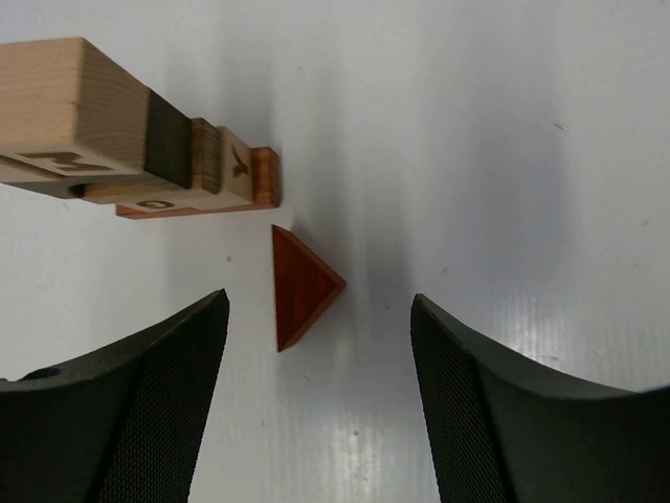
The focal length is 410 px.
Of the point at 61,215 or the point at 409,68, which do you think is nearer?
the point at 409,68

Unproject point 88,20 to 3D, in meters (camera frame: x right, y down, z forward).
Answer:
(-0.150, -0.143, 0.248)

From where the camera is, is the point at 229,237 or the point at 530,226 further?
the point at 229,237

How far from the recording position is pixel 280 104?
0.727 ft

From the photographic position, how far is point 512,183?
7.77 inches

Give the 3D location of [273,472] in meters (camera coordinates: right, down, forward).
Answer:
(-0.031, 0.111, 0.208)

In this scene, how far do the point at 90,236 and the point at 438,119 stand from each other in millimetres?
205

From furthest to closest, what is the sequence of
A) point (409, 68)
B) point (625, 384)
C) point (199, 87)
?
point (199, 87) → point (409, 68) → point (625, 384)

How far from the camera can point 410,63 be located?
21.0 cm

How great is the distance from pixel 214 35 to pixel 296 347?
18.1cm

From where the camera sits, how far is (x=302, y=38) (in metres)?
0.222

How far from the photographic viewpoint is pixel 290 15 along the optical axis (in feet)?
0.735

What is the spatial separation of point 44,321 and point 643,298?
0.316 metres

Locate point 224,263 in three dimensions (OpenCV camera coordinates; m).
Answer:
(-0.059, 0.005, 0.221)

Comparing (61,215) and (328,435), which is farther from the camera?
(61,215)

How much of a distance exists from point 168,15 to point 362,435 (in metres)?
0.258

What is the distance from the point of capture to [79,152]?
113 mm

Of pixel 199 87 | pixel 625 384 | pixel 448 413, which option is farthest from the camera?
pixel 199 87

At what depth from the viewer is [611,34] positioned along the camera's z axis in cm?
19.4

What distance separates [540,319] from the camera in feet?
0.626

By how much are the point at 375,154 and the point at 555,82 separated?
0.093m

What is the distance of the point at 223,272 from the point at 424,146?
124 mm

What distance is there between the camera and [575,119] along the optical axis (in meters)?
0.194
